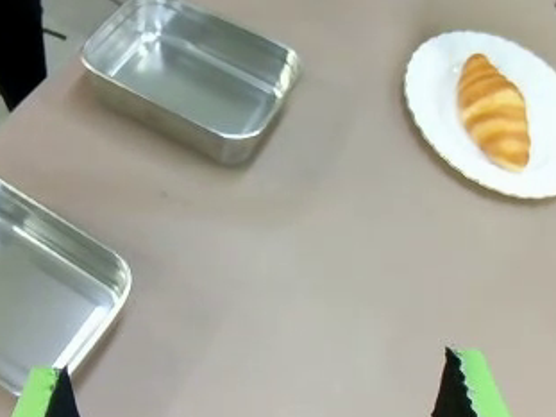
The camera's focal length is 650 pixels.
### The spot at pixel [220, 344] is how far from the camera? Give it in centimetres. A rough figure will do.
49 centimetres

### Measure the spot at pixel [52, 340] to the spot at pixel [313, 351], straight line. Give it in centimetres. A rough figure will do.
20 centimetres

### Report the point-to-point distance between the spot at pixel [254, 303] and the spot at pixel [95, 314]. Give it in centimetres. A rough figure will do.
13 centimetres

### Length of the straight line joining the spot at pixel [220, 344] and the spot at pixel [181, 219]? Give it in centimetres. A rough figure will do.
12 centimetres

